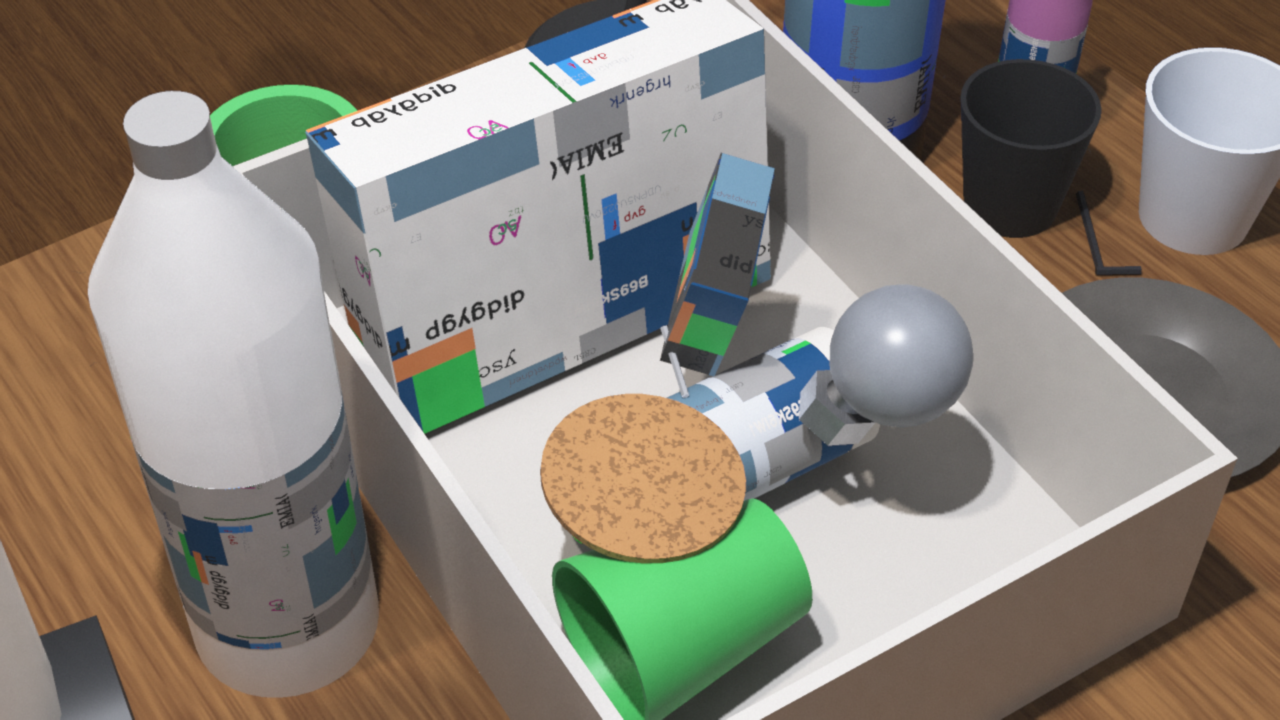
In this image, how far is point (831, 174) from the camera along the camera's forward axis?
3.299 ft

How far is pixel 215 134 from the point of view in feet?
3.469

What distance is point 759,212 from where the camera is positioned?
0.895m

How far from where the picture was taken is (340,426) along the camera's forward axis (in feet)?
2.555

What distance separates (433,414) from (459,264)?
0.292ft

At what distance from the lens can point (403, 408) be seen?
0.824 m

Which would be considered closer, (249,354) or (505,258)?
(249,354)

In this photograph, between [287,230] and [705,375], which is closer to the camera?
[287,230]

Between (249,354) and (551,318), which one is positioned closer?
(249,354)

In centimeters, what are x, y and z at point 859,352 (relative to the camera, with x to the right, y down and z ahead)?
(9.9, -0.3, 84.4)

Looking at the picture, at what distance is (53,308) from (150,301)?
0.374 m

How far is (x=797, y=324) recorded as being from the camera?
3.347 ft

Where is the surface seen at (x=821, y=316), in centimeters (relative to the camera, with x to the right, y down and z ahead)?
(10.0, -2.4, 102.4)

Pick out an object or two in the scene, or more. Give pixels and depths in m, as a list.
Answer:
- box (536,200): 0.911 m

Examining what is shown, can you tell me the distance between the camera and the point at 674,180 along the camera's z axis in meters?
0.953

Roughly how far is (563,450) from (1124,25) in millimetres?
1624

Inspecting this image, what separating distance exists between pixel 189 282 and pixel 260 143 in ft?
1.419

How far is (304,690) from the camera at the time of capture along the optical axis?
86.3 centimetres
